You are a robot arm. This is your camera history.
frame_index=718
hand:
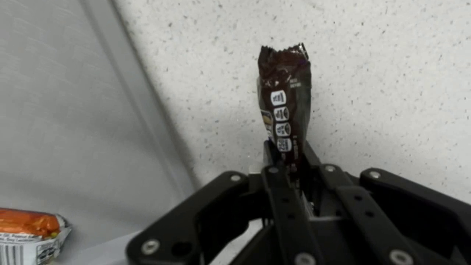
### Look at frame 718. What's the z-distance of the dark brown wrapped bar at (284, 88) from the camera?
0.132 meters

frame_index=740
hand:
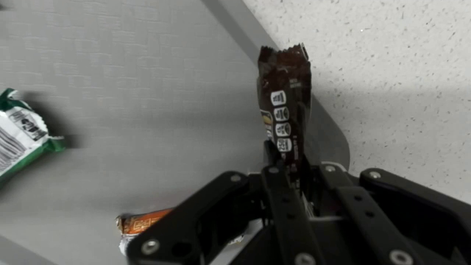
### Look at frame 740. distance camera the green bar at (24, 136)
0.185 meters

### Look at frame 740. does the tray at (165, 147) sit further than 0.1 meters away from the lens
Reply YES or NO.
YES

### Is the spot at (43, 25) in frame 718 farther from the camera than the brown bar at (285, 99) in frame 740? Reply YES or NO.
YES

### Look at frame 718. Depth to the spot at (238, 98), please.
0.200 meters

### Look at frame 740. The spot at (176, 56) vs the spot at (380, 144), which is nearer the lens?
the spot at (176, 56)

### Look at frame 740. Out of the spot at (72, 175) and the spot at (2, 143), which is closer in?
the spot at (2, 143)

